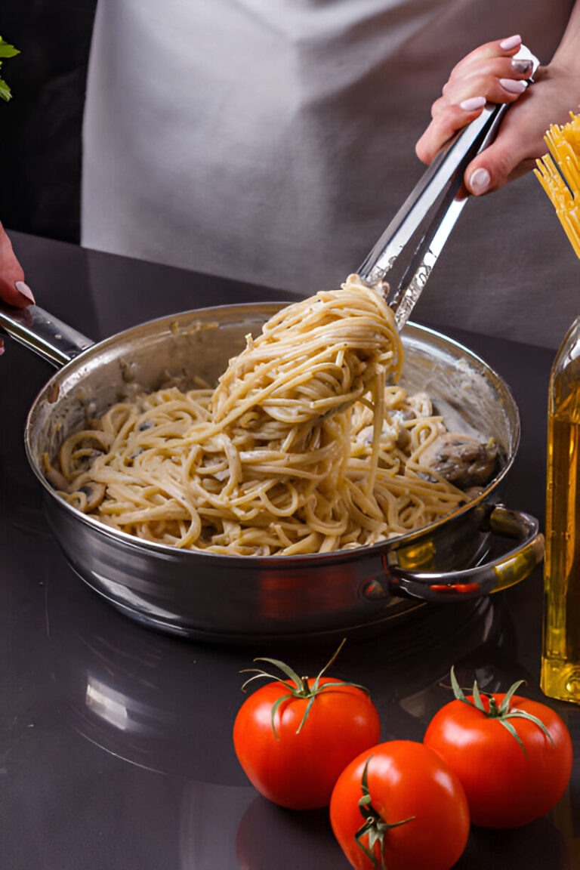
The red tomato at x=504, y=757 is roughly 7 cm across.
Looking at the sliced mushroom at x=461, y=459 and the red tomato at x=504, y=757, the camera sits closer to the red tomato.
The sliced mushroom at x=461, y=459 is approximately 3 cm in width.
